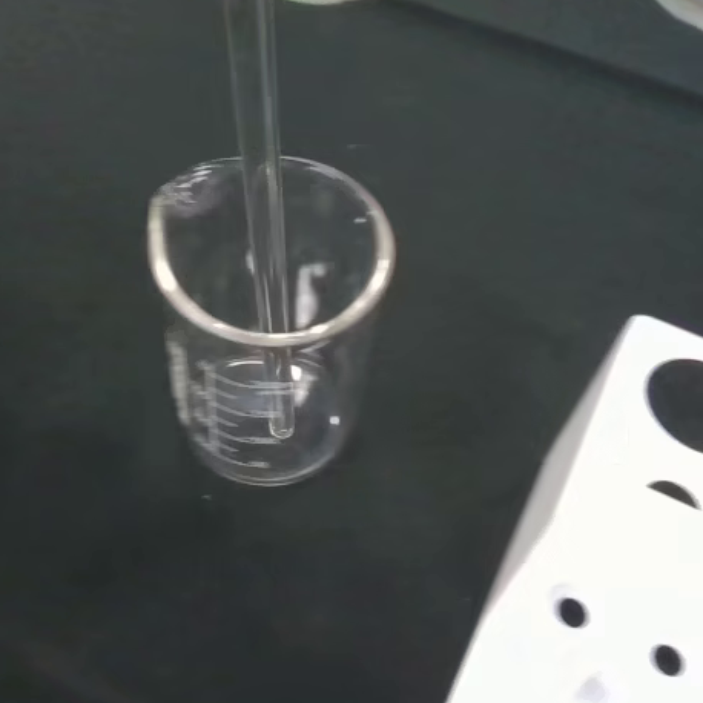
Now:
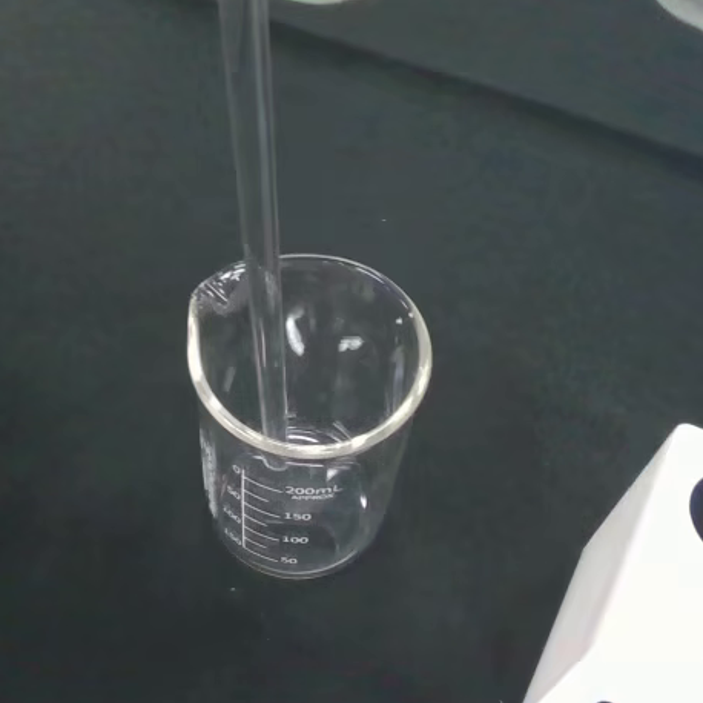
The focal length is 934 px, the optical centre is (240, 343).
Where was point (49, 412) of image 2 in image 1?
[24, 330]
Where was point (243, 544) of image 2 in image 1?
[214, 450]
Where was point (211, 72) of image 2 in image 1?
[185, 2]
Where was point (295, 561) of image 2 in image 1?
[267, 465]
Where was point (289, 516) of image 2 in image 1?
[259, 414]
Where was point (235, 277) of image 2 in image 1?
[199, 179]
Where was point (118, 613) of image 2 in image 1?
[93, 518]
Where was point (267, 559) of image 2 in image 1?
[239, 464]
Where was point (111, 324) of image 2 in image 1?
[85, 246]
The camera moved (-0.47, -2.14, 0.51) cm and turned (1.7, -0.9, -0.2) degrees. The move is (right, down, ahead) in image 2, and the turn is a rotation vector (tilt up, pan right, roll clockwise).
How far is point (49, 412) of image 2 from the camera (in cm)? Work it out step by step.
In image 1: (24, 330)
Lens distortion: small
With the camera's turn undone = (24, 330) rotated by (-1.7, 0.9, 0.2) degrees = (39, 357)
Disparity in y = 357 - 412 = -55 px
Pixels from centre = 357 - 343 = 14 px
Depth = (focal length * move down - pixels from centre * move ahead) / disparity = (934 * (-2.14) - 14 * 0.51) / (-55) = (-1998.76 - 7.14) / (-55) = -2005.9 / (-55) = 36.5 cm
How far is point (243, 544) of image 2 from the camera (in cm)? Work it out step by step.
In image 1: (214, 450)
Lens distortion: small
With the camera's turn undone = (214, 450) rotated by (-1.7, 0.9, 0.2) degrees = (228, 478)
Disparity in y = 478 - 544 = -66 px
Pixels from centre = 478 - 343 = 135 px
Depth = (focal length * move down - pixels from centre * move ahead) / disparity = (934 * (-2.14) - 135 * 0.51) / (-66) = (-1998.76 - 68.85) / (-66) = -2067.61 / (-66) = 31.3 cm
